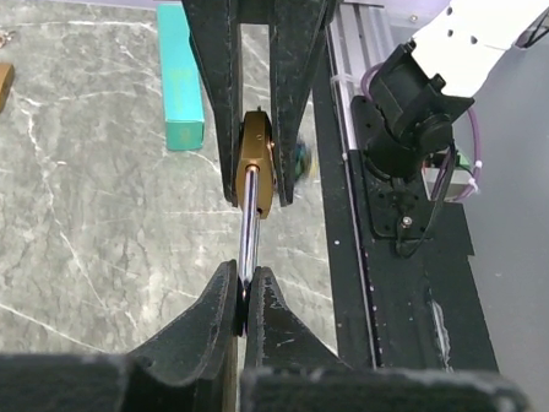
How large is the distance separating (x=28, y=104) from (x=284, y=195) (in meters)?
0.46

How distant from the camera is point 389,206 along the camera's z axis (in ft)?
1.72

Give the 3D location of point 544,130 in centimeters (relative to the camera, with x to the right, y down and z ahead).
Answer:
(35.8, -10.0, 63.7)

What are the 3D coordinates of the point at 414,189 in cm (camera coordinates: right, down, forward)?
(15.7, -1.8, 53.8)

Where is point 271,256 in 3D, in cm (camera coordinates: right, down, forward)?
(-0.3, 5.1, 48.1)

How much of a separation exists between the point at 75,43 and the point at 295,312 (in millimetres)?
426

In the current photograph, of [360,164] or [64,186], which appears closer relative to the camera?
[64,186]

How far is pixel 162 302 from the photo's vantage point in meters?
0.44

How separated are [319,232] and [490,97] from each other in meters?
0.34

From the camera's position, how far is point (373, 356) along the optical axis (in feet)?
1.47

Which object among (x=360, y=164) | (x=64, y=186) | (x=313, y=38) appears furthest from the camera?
(x=360, y=164)

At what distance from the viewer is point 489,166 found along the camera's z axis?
1.926ft

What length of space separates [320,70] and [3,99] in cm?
38.7

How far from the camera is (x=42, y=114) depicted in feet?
1.74

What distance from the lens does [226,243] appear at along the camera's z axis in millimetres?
481

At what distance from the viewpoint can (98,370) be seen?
0.03m

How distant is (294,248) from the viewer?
49.0cm

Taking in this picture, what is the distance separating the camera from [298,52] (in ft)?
0.50

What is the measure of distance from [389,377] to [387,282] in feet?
1.53

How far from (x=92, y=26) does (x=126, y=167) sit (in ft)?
0.75

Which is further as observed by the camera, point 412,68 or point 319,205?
point 319,205

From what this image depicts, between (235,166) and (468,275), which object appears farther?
(468,275)

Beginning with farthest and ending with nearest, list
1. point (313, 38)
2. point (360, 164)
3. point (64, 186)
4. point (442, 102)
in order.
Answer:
point (360, 164), point (64, 186), point (442, 102), point (313, 38)
